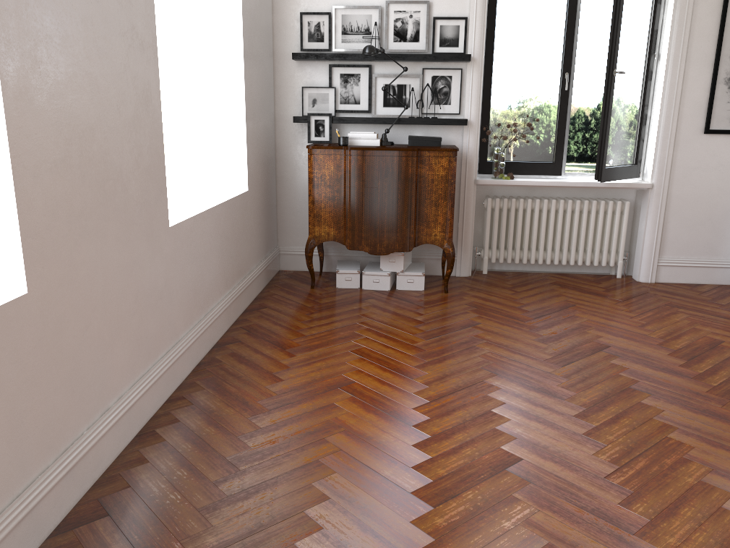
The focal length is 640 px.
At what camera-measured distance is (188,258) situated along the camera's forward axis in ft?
12.0

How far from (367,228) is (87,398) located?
3.08m

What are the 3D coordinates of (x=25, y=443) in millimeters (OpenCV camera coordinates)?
(-1142, 571, 2147)

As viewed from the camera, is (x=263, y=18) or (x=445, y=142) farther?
(x=445, y=142)

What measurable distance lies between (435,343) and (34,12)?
2.94 m

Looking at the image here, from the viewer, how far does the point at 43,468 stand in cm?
225

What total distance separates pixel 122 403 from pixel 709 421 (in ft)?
9.30

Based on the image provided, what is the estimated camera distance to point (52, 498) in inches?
90.2

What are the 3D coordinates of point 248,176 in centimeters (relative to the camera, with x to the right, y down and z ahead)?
(-90, -76, 497)

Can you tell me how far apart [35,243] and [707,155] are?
5.42 m

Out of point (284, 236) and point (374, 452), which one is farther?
point (284, 236)

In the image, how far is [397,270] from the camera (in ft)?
17.9

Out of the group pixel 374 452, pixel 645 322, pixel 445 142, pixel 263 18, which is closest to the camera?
pixel 374 452

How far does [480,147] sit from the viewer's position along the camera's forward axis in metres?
5.98

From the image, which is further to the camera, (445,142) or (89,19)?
(445,142)

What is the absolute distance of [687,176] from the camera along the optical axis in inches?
223

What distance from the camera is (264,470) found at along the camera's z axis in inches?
107

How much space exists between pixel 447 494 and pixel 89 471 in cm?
144

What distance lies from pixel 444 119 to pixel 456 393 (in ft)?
9.35

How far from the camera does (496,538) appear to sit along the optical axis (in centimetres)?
229

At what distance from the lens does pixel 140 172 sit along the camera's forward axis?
3.00 m

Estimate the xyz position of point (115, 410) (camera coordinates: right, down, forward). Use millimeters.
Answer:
(-1082, 591, 2767)

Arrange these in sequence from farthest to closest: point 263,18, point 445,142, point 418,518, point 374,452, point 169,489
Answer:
point 445,142 → point 263,18 → point 374,452 → point 169,489 → point 418,518
